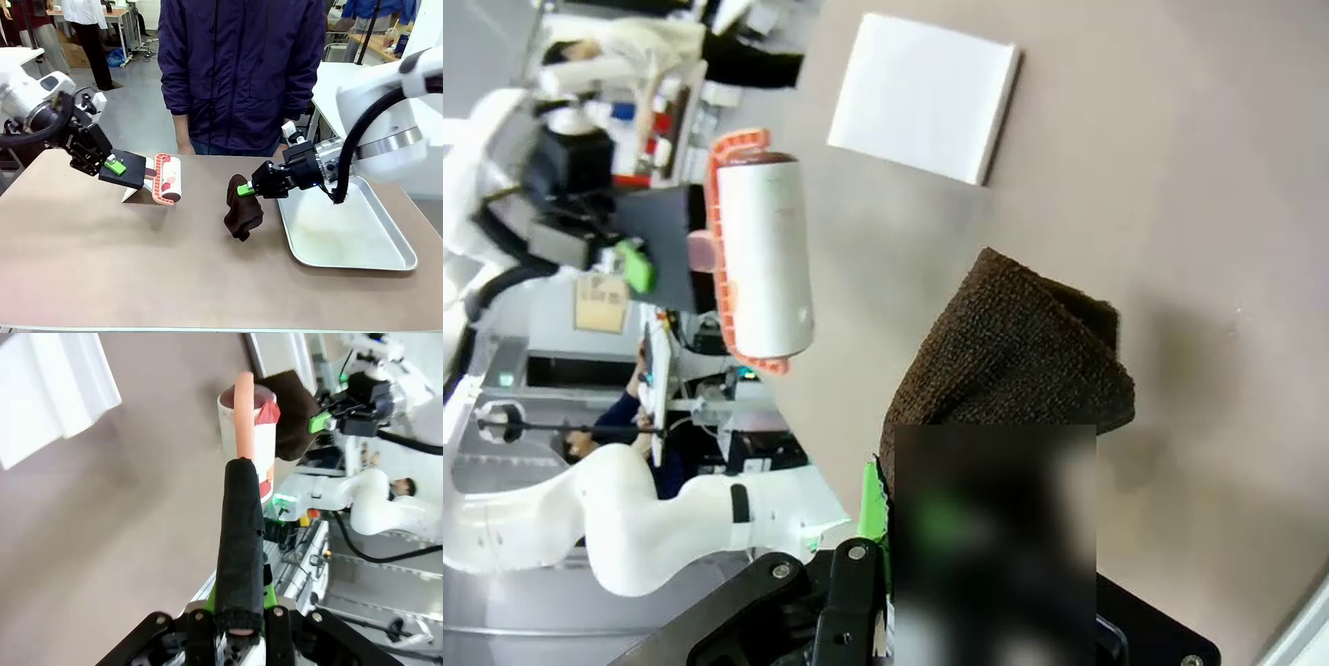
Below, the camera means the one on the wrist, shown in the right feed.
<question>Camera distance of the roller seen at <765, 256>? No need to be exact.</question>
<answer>25cm.</answer>
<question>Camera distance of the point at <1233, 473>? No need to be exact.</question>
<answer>19cm.</answer>
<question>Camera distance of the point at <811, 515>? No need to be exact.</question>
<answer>69cm.</answer>
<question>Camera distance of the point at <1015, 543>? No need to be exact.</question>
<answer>9cm.</answer>
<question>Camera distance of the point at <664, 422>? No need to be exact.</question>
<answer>207cm.</answer>
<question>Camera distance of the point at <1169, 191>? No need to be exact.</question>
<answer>22cm.</answer>
